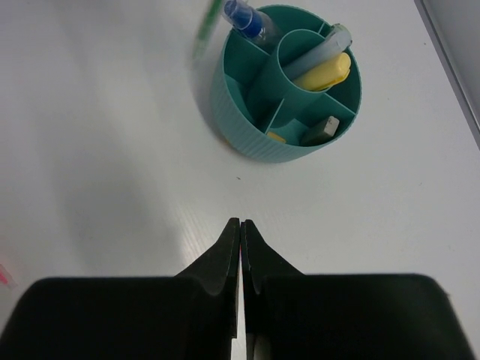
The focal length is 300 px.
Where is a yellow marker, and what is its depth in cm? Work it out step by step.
Pixel: (332, 71)
Endpoints: (319, 64), (330, 86)
Apparent size = √((330 - 319)² + (86 - 64)²) = 25 px
True size ≈ 2.1 cm
Distance from the camera = focal length · true size / apparent size = 300 · 2.1 / 25 = 25.2 cm
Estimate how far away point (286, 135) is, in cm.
34.8
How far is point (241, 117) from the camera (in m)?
0.267
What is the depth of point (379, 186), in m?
0.407
